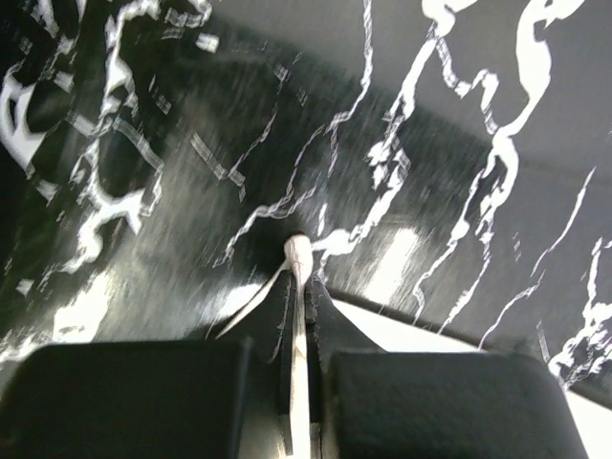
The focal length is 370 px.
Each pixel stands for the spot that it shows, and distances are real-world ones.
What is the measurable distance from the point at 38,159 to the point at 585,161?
21.7 cm

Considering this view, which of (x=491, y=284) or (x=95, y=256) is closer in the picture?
(x=95, y=256)

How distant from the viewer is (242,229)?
144mm

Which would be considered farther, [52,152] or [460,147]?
[460,147]

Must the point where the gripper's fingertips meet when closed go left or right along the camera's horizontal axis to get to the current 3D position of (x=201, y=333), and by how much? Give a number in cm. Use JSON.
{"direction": "left", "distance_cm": 4.3}

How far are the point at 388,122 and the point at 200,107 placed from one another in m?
0.069

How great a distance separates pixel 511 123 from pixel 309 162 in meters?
0.085

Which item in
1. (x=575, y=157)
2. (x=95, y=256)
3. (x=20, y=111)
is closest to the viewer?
(x=20, y=111)

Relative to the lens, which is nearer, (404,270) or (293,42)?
(293,42)

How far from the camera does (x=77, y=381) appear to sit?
0.031m

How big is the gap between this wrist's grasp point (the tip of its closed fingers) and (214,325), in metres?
0.043

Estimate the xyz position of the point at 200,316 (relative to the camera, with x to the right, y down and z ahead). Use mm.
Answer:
(-44, 35, 154)

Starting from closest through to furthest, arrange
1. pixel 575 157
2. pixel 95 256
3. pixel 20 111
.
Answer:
1. pixel 20 111
2. pixel 95 256
3. pixel 575 157

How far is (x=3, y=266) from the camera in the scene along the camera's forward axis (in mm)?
131

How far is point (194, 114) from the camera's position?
0.126m

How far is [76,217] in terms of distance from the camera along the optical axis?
0.130 m

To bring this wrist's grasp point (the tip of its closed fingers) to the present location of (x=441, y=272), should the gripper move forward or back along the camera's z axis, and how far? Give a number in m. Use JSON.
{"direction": "forward", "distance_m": 0.021}

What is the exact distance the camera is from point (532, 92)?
0.147 m

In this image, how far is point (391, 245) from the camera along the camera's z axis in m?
0.159

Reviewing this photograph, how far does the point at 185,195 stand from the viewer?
0.135 m

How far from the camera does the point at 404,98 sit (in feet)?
0.454

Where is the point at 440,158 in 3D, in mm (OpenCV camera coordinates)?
(54, -30, 150)

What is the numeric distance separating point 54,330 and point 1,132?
0.075 m

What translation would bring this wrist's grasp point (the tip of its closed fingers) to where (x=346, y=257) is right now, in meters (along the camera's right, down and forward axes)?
(0.018, -0.009, 0.008)

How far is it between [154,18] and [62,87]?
0.036 meters

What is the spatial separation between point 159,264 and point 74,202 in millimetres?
36

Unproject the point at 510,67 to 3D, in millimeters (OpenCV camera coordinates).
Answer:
(78, -64, 142)
